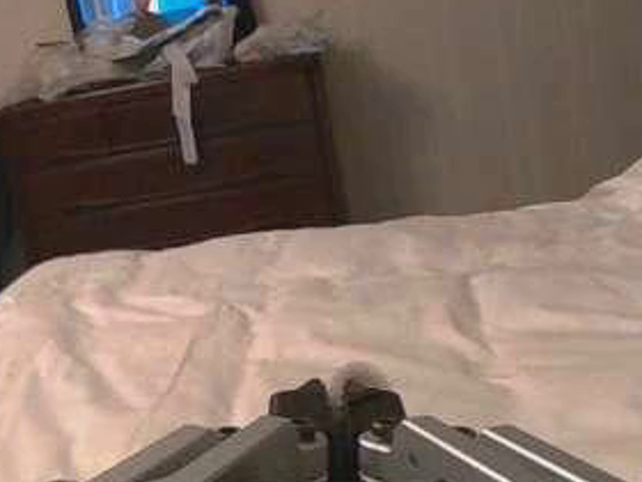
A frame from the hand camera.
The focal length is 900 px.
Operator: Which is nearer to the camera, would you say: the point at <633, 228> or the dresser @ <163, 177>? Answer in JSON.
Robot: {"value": "point at <633, 228>"}
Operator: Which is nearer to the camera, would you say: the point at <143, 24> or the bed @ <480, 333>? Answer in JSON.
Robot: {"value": "bed @ <480, 333>"}
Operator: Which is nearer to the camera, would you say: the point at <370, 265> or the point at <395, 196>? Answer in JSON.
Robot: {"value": "point at <370, 265>"}
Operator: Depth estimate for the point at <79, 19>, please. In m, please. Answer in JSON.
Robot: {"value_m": 3.43}
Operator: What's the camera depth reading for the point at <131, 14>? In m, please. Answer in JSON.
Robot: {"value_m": 3.44}
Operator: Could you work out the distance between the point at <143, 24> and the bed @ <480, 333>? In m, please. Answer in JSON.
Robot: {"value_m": 2.65}
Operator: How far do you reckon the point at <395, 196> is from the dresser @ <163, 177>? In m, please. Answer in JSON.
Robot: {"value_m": 1.00}
